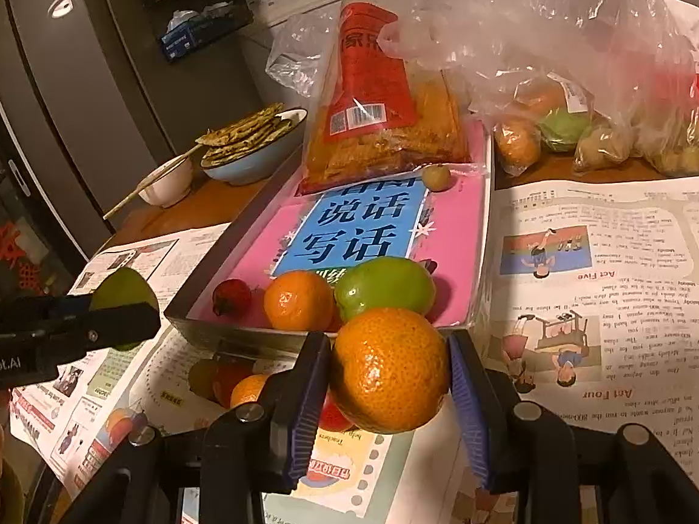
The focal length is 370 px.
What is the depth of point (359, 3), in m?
0.343
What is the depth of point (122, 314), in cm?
14.0
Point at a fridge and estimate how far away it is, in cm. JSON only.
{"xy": [96, 106], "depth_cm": 77.5}
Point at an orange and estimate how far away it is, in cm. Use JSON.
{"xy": [388, 363], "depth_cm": 10.2}
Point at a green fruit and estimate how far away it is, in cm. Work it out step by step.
Pixel: (388, 281)
Edge pixels: (334, 291), (433, 283)
Size in pixels = √((433 − 334)² + (291 − 283)²) = 99 px
Actual size ≈ 5.2 cm
Distance from the camera = focal length × actual size / size in pixels = 370 × 5.2 / 99 = 19.4 cm
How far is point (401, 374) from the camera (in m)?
0.100
